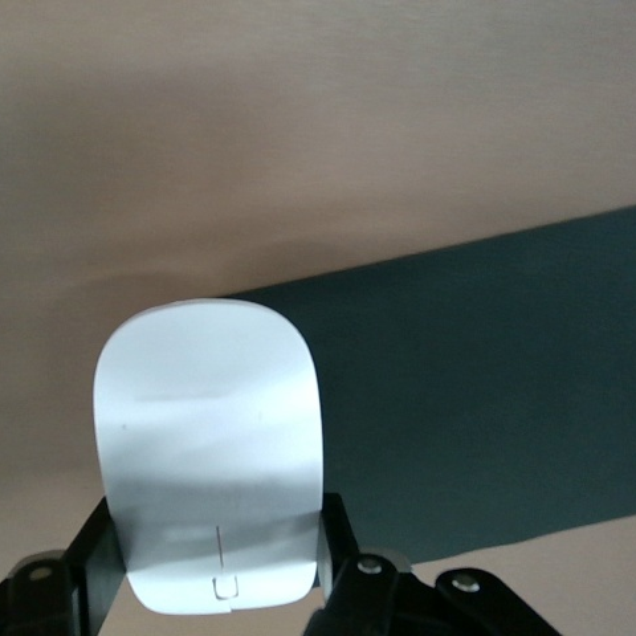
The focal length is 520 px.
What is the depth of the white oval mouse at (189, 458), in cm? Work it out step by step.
Physical size ≈ 6.0 cm
Endpoints: (101, 468), (322, 444)
Size in the image = √((322 − 101)² + (468 − 444)²) = 222 px
Distance = focal length × physical size ÷ size in the image = 520 × 6.0 ÷ 222 = 14.1 cm
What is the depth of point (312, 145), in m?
0.16
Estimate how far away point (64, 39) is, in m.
0.14
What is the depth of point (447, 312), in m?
0.19
